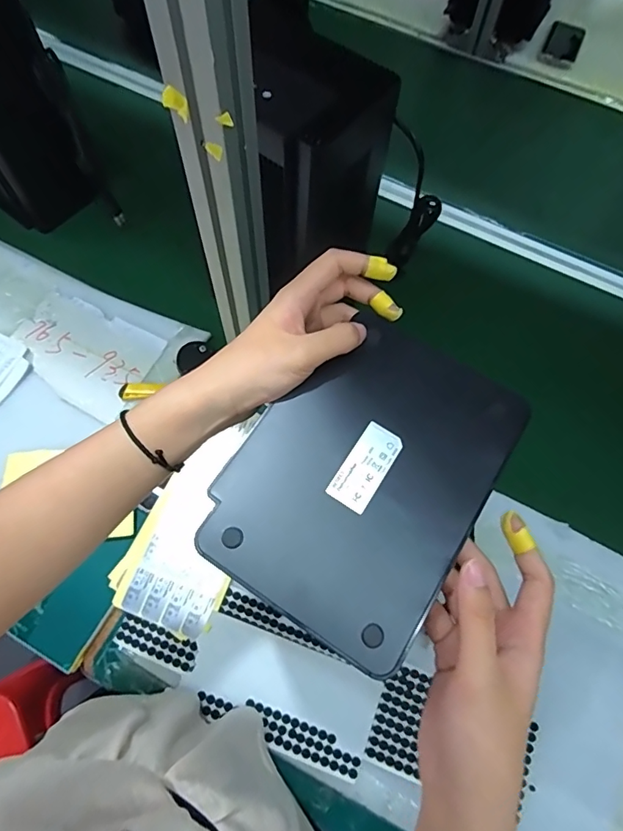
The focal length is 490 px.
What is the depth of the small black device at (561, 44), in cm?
99.3
